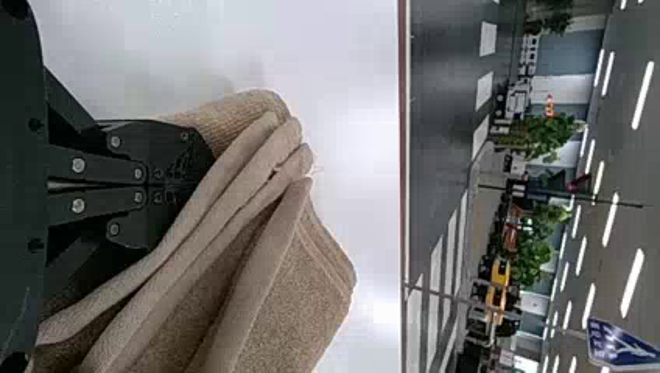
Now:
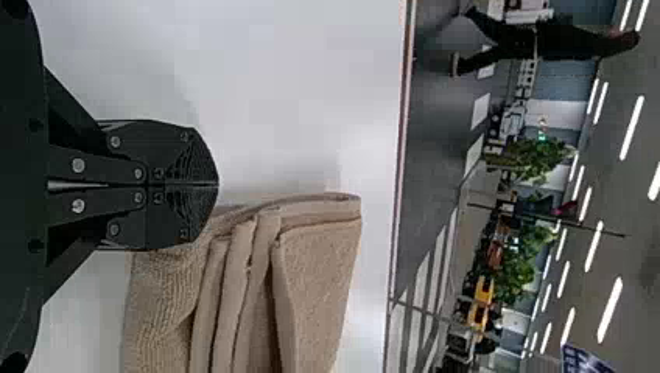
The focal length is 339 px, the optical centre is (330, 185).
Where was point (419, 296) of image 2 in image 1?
[435, 281]
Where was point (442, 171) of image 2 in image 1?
[449, 155]
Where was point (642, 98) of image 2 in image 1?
[652, 64]
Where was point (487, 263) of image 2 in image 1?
[502, 246]
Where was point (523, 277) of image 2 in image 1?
[540, 257]
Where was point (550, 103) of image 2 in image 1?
[555, 78]
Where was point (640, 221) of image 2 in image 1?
[659, 189]
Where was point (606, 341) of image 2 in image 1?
[630, 315]
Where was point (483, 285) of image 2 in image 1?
[499, 268]
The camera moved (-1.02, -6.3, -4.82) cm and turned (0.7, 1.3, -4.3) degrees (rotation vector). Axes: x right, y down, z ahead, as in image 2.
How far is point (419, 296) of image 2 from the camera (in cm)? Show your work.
Same point in image 1: (435, 281)
Lens distortion: small
Corrected for the turn = (435, 281) rotated by (-0.7, -1.3, 4.3) degrees = (419, 292)
Shift in y = 292 − 296 = -4 px, too small to triangulate
Depth by eye ≈ 485.4 cm
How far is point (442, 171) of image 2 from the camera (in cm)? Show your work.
Same point in image 1: (449, 155)
Lens distortion: small
Corrected for the turn = (449, 155) rotated by (-0.7, -1.3, 4.3) degrees = (442, 168)
Shift in y = 168 − 171 = -3 px, too small to triangulate
Depth by eye ≈ 476.5 cm
